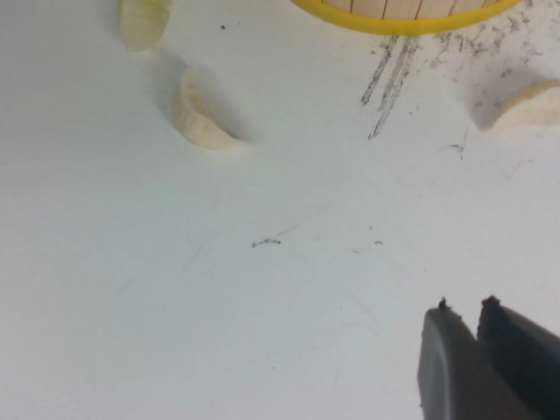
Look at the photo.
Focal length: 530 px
Depth estimate for the surface at column 160, row 127, please. (in inches) 12.7 in
Give me the range from the camera to the cream dumpling near column 196, row 117. (in inches) 11.9 in
what's the real distance the surface at column 402, row 216 to the cream dumpling near column 196, row 117
(in inches) 5.1 in
For the log: distance between the surface at column 87, row 214 and the surface at column 160, row 127 (inches)? 2.7 in
